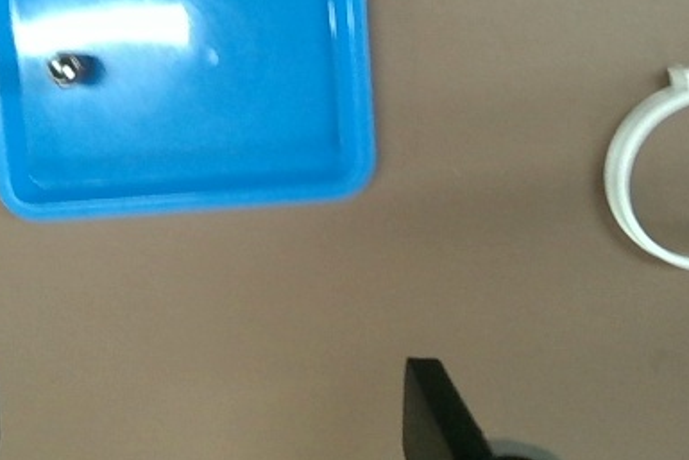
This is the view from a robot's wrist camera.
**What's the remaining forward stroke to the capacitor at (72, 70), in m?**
0.415 m.

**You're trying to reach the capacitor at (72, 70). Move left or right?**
Left.

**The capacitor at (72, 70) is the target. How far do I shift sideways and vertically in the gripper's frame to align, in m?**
Left: 0.131 m and up: 0.079 m.

